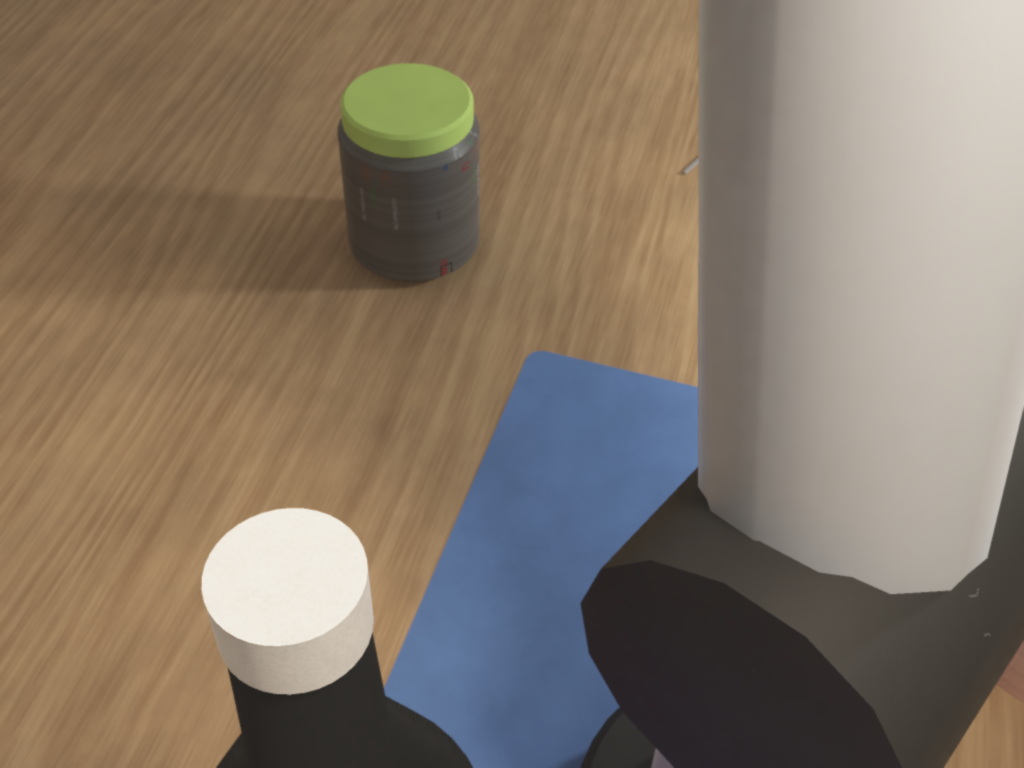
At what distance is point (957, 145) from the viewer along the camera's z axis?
0.698ft

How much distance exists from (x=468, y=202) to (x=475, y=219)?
21 millimetres

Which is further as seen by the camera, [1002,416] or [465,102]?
[465,102]

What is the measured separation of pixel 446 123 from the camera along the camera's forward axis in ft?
2.146

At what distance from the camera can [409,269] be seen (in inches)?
27.90

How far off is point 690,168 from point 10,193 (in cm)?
43.8

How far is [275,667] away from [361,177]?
0.484 meters

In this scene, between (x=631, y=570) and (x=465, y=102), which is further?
(x=465, y=102)

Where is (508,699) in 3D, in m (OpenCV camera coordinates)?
(-0.002, 0.139, 0.538)

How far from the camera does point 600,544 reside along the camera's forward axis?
1.954ft

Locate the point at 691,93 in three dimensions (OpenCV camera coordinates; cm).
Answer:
(12.7, -20.6, 86.4)

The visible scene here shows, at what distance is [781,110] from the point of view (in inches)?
8.69

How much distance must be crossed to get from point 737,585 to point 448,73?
46.5cm

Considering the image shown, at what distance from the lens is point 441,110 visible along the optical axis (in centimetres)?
66.2

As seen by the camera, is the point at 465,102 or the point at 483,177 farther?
the point at 483,177

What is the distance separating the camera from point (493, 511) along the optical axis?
608mm

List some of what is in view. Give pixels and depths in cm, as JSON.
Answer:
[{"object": "jar", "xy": [410, 171], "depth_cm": 65.8}]

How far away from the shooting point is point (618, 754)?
19.03 inches
